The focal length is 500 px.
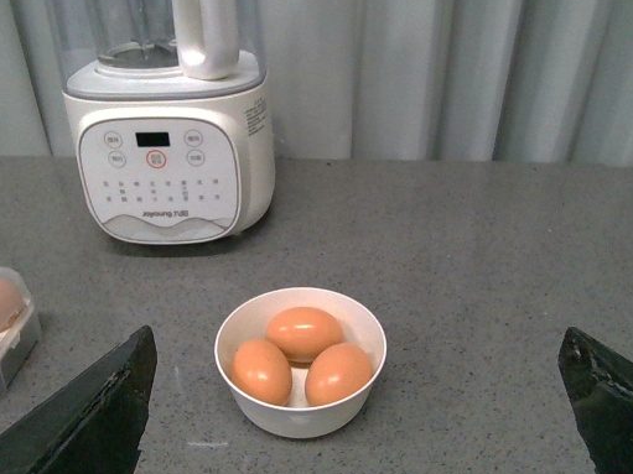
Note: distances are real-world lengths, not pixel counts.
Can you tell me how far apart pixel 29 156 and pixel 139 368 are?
0.786 m

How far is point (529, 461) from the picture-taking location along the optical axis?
0.320 metres

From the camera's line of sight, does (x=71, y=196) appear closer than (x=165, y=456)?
No

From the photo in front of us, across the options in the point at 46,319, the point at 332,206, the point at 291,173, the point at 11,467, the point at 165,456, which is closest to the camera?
the point at 11,467

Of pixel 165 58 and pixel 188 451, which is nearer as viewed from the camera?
pixel 188 451

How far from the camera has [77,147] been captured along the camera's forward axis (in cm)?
44.7

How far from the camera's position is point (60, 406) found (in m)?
0.074

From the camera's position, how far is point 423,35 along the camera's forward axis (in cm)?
66.0

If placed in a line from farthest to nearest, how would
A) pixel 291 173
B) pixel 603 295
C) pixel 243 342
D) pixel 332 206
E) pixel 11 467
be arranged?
pixel 291 173 > pixel 332 206 > pixel 603 295 > pixel 243 342 > pixel 11 467

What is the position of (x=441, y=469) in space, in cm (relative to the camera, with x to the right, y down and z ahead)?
(7.9, 14.7, 31.4)

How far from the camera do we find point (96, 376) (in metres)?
0.081

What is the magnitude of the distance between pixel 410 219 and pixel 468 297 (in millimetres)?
147

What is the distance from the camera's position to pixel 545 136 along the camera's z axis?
2.416 ft

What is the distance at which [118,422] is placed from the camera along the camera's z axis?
3.28 inches

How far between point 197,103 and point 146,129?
5.1cm

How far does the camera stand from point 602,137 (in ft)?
2.451

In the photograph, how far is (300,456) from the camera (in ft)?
1.054

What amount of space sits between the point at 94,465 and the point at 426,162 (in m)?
0.690

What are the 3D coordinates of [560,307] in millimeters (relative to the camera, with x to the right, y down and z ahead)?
(221, 64, 449)

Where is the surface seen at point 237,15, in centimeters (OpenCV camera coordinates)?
(-7.1, -20.0, 43.8)

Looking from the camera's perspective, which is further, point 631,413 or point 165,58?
point 165,58

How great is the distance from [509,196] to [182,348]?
45.2cm

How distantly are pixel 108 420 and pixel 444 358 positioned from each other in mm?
349
